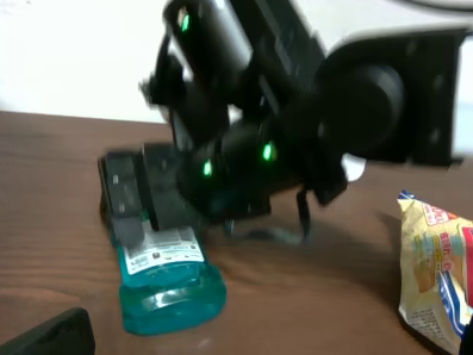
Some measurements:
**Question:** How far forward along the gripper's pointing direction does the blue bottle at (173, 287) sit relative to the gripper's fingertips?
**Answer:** About 0.144m, forward only.

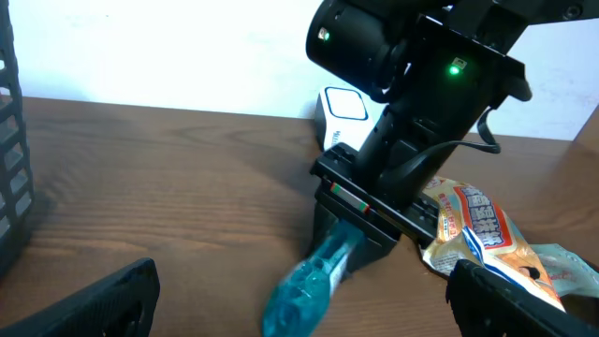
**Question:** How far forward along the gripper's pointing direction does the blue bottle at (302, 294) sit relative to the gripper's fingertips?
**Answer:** About 0.085m, forward only.

